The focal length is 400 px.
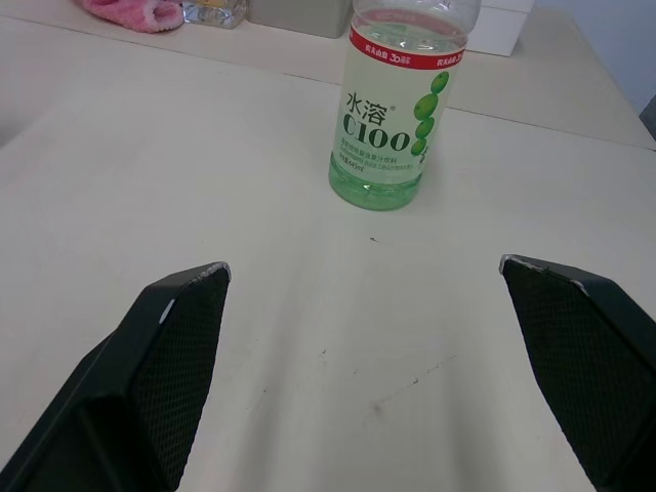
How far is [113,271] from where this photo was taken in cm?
20.4

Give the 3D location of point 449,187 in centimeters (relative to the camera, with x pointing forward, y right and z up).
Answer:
(28.5, 8.6, 4.0)

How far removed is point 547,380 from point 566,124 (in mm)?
364

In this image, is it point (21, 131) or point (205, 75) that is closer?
point (21, 131)

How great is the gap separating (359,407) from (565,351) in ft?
0.366

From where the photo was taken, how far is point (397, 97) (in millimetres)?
210

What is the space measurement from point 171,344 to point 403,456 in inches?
5.02

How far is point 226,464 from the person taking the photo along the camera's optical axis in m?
0.151

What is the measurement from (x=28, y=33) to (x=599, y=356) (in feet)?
1.648

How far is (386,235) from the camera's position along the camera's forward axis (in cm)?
24.7

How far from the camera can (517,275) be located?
0.096m

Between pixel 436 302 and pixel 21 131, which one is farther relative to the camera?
pixel 21 131

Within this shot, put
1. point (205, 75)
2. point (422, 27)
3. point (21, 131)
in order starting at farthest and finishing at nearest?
point (205, 75), point (21, 131), point (422, 27)

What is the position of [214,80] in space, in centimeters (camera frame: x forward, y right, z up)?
(35.2, -10.0, 14.3)

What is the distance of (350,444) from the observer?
16.1cm

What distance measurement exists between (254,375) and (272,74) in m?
0.290

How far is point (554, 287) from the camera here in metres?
0.080

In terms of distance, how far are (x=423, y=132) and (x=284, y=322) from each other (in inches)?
5.19

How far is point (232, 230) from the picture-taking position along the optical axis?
234 mm

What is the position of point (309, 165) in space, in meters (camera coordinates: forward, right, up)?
(0.284, -0.014, 0.055)

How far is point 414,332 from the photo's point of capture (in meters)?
0.199

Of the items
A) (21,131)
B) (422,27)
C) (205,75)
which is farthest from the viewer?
(205,75)

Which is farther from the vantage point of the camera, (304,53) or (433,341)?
(304,53)
